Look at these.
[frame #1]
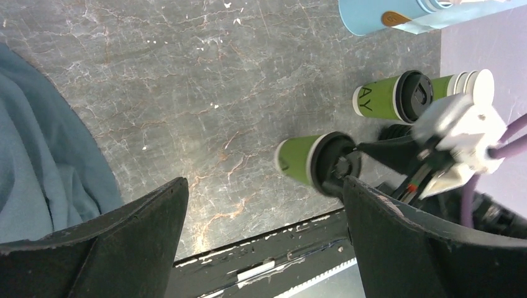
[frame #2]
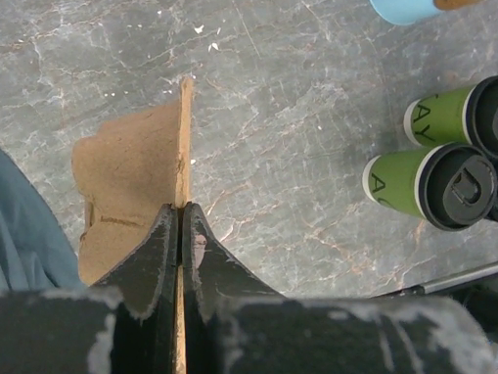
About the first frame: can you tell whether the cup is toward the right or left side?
right

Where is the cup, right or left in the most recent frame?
right

